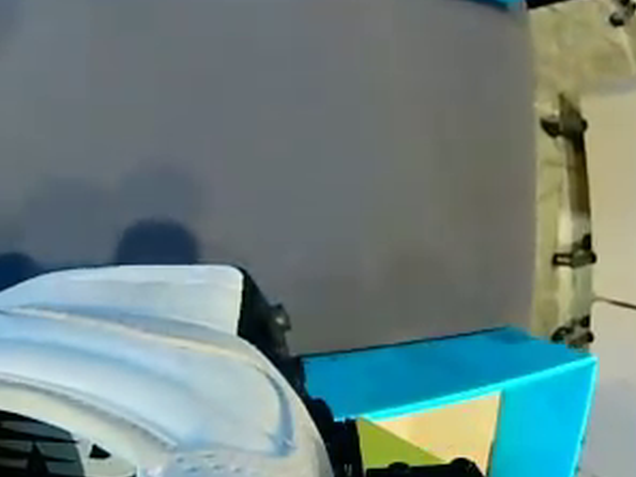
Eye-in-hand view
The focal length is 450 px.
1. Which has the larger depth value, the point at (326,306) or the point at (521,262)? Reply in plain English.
I think the point at (521,262).
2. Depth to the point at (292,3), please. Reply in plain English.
It's roughly 39.1 cm from the lens.
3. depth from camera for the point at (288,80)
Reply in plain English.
Roughly 39.6 cm from the viewpoint.
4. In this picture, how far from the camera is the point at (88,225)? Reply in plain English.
The depth is 34.7 cm.
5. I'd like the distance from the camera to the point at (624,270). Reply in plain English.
I'd say 136.4 cm.
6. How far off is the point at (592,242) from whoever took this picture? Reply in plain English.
Its depth is about 152.6 cm.
